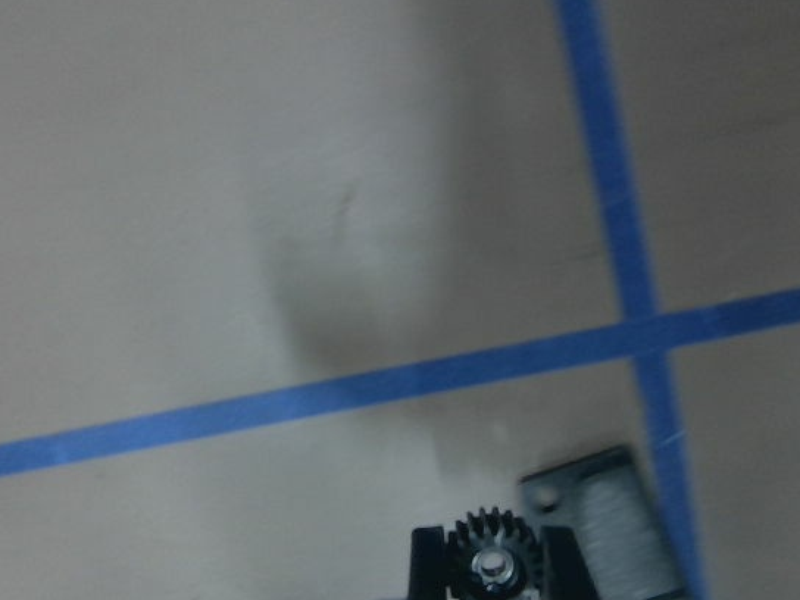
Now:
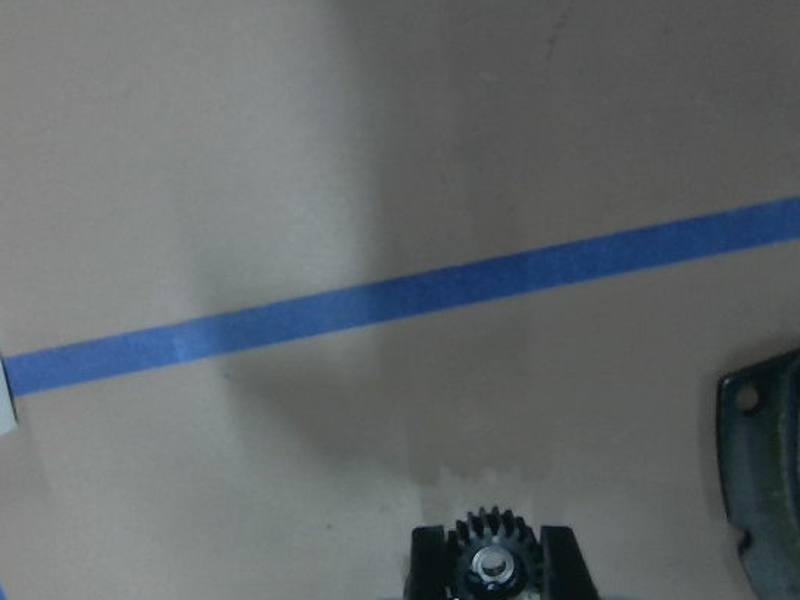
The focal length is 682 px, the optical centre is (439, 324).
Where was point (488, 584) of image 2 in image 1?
moved
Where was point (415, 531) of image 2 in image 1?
on the gripper
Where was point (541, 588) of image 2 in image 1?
on the gripper
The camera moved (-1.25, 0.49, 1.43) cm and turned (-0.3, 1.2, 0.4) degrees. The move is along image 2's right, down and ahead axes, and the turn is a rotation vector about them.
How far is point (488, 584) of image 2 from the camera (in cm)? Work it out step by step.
Match in image 1: it moved, so can't triangulate
Depth by eye: about 15.5 cm
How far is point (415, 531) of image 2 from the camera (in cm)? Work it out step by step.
Match in image 1: it moves with the camera, so can't triangulate
Depth by eye: about 15.5 cm
